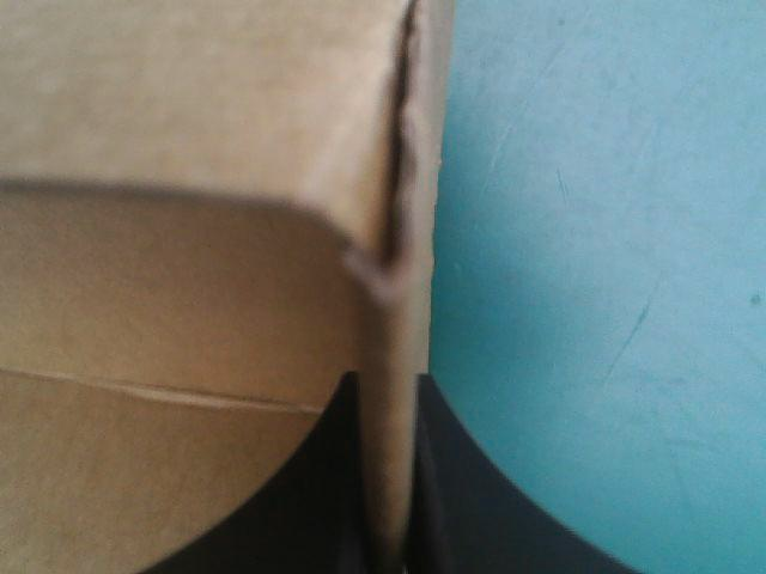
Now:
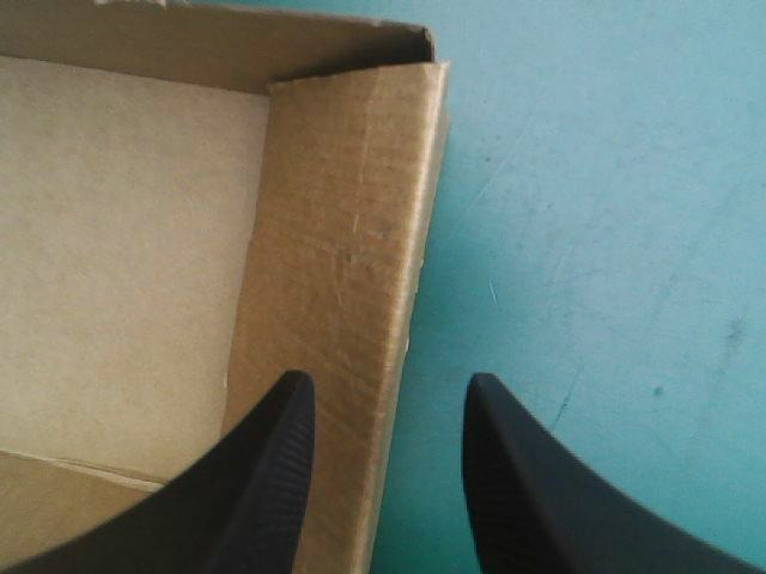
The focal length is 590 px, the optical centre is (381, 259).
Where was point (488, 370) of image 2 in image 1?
[555, 275]
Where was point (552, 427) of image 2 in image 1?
[627, 342]
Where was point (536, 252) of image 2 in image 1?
[615, 134]
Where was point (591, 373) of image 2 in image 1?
[676, 278]
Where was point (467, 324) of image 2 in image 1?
[529, 220]
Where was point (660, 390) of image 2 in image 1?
[757, 299]
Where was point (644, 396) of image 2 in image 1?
[739, 306]
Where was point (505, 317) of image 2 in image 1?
[575, 211]
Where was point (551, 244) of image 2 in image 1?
[633, 124]
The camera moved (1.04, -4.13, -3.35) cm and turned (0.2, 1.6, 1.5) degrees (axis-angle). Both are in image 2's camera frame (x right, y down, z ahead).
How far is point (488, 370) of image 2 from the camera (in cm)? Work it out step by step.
In image 1: (555, 275)
Lens distortion: small
Without the rotation = (555, 275) rotated by (-0.2, -1.6, -1.5) degrees = (538, 273)
Parallax in y = 273 - 370 = -97 px
Pixels from centre = 273 - 259 = 14 px
Depth = (focal length * move down - pixels from centre * move ahead) / parallax = (590 * (-4.13) - 14 * (-3.35)) / (-97) = (-2436.7 - (-46.9)) / (-97) = -2389.8 / (-97) = 24.6 cm
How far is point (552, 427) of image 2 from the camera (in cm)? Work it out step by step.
In image 1: (627, 342)
Lens distortion: small
Without the rotation = (627, 342) rotated by (-0.2, -1.6, -1.5) degrees = (610, 337)
Parallax in y = 337 - 427 = -90 px
Pixels from centre = 337 - 259 = 78 px
Depth = (focal length * move down - pixels from centre * move ahead) / parallax = (590 * (-4.13) - 78 * (-3.35)) / (-90) = (-2436.7 - (-261.3)) / (-90) = -2175.4 / (-90) = 24.2 cm
